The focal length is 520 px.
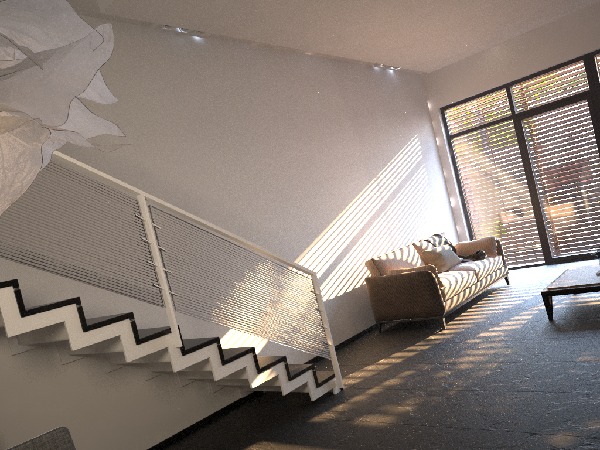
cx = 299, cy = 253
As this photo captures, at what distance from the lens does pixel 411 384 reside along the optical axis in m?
4.24

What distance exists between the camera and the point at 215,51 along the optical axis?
17.3ft

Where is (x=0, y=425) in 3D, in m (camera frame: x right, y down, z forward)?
(-1.91, 1.10, 3.32)

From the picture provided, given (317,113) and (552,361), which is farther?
(317,113)

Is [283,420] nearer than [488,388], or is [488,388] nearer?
[488,388]

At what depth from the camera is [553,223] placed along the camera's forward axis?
26.5ft

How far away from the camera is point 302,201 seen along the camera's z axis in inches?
233

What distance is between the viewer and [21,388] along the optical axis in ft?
11.3

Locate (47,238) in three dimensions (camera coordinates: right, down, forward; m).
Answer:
(-1.36, -0.08, 2.78)

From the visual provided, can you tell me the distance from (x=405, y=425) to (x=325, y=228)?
122 inches

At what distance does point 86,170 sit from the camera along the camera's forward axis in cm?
301

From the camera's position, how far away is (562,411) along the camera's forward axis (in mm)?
3112

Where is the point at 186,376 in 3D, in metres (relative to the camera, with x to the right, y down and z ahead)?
(-0.95, 1.03, 4.34)

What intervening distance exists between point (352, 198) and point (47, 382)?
4253 millimetres

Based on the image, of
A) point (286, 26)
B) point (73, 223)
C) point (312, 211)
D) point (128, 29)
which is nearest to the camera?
point (73, 223)

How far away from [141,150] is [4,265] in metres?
1.48

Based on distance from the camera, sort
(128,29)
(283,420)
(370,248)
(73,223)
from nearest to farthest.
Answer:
(73,223)
(283,420)
(128,29)
(370,248)

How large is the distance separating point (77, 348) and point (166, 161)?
86.4 inches

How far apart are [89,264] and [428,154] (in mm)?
6693

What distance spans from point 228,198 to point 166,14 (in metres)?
1.69

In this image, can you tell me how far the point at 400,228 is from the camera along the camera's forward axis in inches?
294

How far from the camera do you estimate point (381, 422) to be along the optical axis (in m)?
3.61

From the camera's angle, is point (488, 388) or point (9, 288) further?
point (488, 388)
